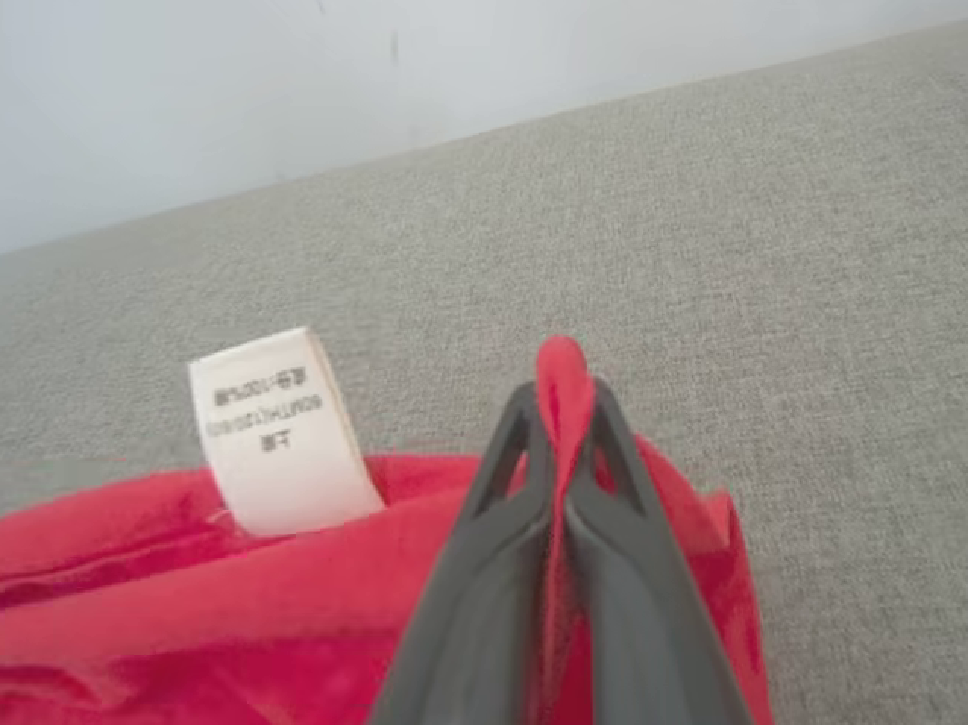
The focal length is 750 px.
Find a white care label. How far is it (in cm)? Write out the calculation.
Location: (278, 429)
Endpoints: (206, 465), (348, 411)
Size in pixels = √((348 - 206)² + (465 - 411)²) = 152 px
Actual size ≈ 2.6 cm
Distance from the camera = focal length · actual size / size in pixels = 750 · 2.6 / 152 = 12.8 cm
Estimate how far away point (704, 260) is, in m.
0.222
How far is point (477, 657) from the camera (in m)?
0.067
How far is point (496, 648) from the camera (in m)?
0.068
